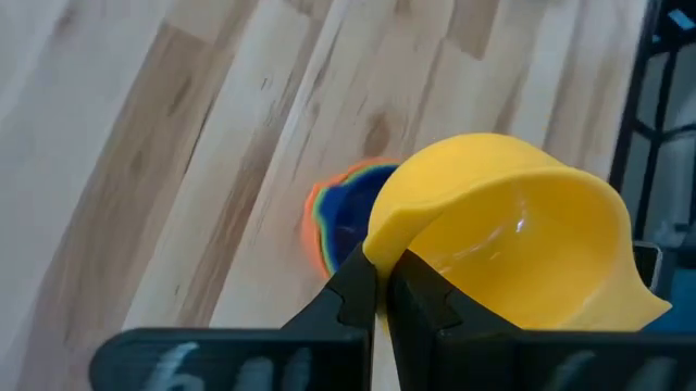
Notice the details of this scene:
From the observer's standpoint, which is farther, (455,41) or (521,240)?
(455,41)

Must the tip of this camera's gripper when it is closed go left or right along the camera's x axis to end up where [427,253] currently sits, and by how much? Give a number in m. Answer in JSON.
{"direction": "right", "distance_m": 0.018}

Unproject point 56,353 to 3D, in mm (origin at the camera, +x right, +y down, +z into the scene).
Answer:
(-156, 82, 185)

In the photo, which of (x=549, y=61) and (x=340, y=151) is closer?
(x=340, y=151)

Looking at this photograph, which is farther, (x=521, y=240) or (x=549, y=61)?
(x=549, y=61)

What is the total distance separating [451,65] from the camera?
0.285m

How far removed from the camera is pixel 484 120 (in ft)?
0.972

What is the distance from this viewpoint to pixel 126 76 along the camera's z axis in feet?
0.655

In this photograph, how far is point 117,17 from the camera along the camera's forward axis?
7.82 inches

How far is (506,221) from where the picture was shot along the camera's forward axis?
4.97 inches

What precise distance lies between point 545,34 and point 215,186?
1.055 ft

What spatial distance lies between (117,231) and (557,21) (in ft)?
1.319

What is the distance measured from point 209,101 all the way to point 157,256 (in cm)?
9.8

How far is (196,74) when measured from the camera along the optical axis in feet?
0.701

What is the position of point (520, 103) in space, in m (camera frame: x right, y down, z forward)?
(0.152, -0.085, 0.312)

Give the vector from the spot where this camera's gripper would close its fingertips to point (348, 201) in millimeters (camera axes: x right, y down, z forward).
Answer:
(-11, -18, 78)

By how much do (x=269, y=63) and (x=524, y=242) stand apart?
0.188 m

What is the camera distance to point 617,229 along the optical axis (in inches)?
4.15

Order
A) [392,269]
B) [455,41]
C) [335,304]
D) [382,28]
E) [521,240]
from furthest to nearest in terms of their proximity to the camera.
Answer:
[455,41], [382,28], [521,240], [392,269], [335,304]

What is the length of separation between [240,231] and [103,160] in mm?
85

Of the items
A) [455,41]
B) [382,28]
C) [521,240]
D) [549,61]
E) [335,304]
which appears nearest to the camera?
[335,304]

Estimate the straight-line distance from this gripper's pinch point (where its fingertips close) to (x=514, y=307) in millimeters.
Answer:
54

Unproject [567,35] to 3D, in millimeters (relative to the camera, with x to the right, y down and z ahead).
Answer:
(210, -158, 337)

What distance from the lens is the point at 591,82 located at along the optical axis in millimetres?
348

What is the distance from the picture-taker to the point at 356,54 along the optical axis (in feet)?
0.832

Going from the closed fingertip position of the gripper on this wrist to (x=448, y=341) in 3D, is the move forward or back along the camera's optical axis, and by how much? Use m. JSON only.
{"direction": "back", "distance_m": 0.055}

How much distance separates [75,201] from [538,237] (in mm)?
226
